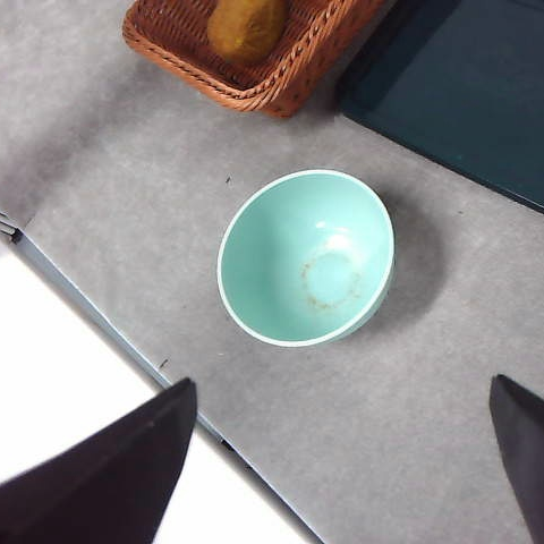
### What translation, sideways and vertical only, points the jaws at the golden fruit at <246, 25>?
[A] right: 8.0 cm, down: 10.8 cm [B] left: 8.0 cm, up: 10.8 cm [C] left: 8.0 cm, down: 10.8 cm [D] right: 8.0 cm, up: 10.8 cm
B

### Approach-axis distance from fingertips to the flat black tray at <527, 113>, please.
[A] 27.5 cm [B] 46.4 cm
A

### fingertips—the bowl at <306, 256> distance?
[A] 47.9 cm [B] 26.0 cm
B

### I need to point straight at the flat black tray at <527, 113>. How much left/right, how much up/down?
[A] right: 13.0 cm, down: 4.4 cm [B] left: 13.0 cm, down: 4.4 cm [C] left: 13.0 cm, up: 4.4 cm [D] right: 13.0 cm, up: 4.4 cm
D

